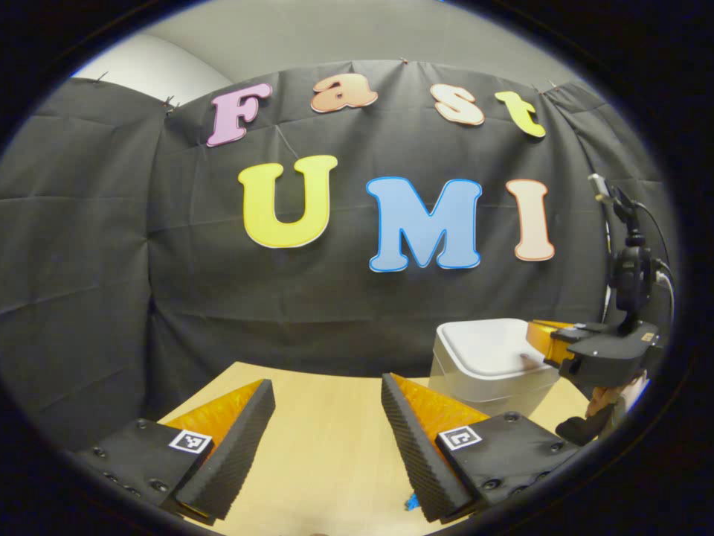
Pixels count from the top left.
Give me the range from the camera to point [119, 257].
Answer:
~773 mm
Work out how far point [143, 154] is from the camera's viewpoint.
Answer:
~850 mm
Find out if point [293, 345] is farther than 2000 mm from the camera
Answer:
Nope
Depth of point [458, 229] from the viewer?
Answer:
~966 mm
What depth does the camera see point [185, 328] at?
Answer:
~1067 mm
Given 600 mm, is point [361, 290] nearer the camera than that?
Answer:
Nope
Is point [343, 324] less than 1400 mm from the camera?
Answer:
Yep
